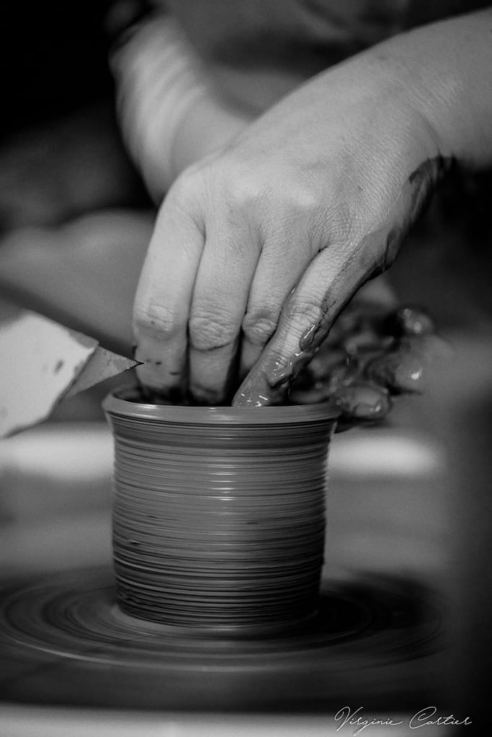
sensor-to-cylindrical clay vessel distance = 48 centimeters
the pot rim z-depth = 47 centimeters
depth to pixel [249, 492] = 48 centimeters
